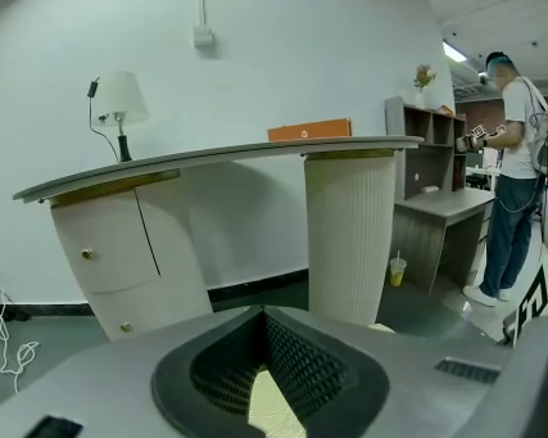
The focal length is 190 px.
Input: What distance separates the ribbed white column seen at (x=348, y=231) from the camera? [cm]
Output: Roughly 52.5 cm.
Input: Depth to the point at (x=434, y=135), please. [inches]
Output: Roughly 38.7 in.
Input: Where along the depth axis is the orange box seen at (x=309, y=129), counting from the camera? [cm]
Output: Roughly 50.6 cm.
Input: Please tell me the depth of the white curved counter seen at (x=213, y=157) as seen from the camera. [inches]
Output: Roughly 13.4 in.
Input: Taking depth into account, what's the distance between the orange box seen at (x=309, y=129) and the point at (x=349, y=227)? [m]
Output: Roughly 0.295 m.
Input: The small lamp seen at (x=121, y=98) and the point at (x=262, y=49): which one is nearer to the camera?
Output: The small lamp seen at (x=121, y=98).
